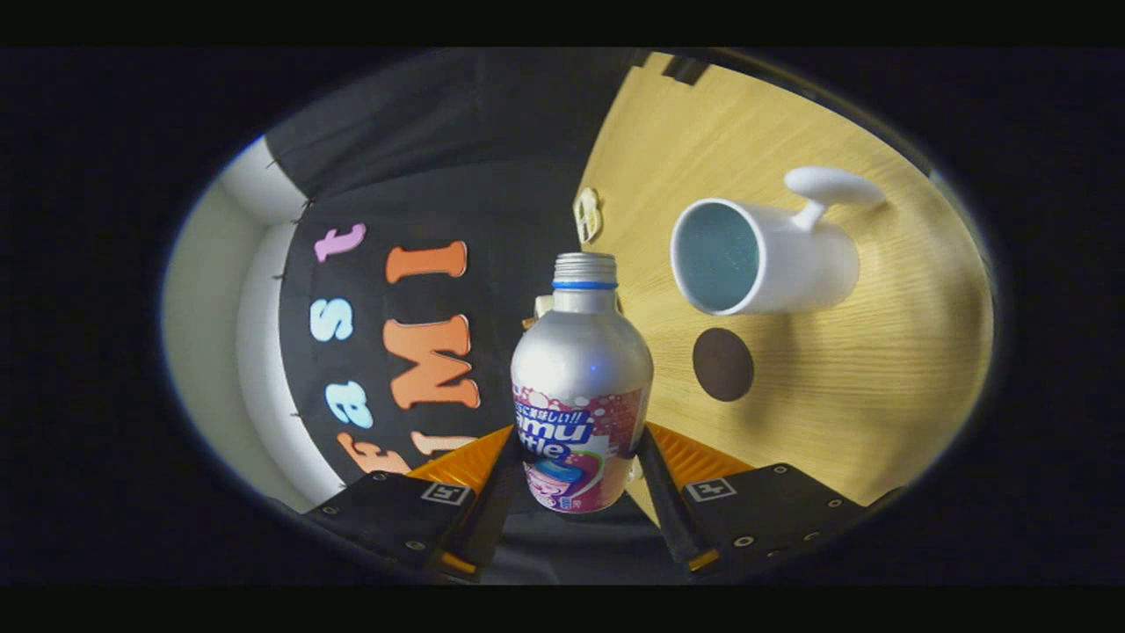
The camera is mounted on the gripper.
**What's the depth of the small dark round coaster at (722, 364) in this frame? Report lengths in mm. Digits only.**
246

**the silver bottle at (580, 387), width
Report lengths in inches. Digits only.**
2.2

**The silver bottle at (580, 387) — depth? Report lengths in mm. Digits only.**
101

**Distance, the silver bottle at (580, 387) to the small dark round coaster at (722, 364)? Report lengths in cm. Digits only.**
20.5

